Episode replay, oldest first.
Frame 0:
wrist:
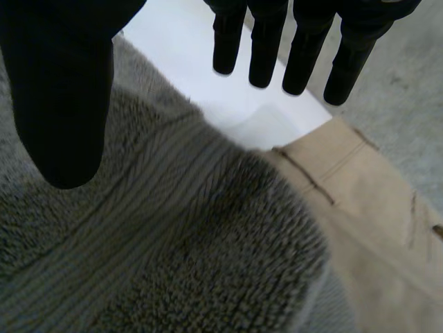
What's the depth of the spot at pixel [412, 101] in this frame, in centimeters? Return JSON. {"result_cm": 42.1}
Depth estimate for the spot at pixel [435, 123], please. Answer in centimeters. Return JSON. {"result_cm": 41.5}
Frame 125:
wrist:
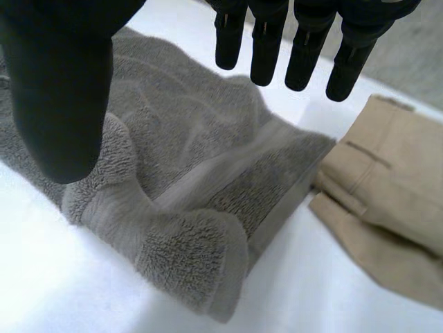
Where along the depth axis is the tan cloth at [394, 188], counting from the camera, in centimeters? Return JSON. {"result_cm": 25.9}
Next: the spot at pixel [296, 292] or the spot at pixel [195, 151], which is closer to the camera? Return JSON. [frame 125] {"result": "spot at pixel [296, 292]"}
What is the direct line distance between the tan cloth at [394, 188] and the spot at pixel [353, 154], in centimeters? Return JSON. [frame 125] {"result_cm": 5.0}
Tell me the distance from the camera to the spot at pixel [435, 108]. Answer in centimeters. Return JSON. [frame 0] {"result_cm": 40.8}
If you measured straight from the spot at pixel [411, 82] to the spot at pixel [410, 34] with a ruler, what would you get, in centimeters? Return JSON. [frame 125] {"result_cm": 9.3}
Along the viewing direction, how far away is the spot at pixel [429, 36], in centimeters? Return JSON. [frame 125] {"result_cm": 48.1}
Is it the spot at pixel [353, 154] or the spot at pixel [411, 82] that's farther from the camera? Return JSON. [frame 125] {"result": "spot at pixel [411, 82]"}
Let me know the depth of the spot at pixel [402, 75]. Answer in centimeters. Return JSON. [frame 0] {"result_cm": 41.5}
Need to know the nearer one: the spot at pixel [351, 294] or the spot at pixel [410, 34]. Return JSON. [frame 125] {"result": "spot at pixel [351, 294]"}
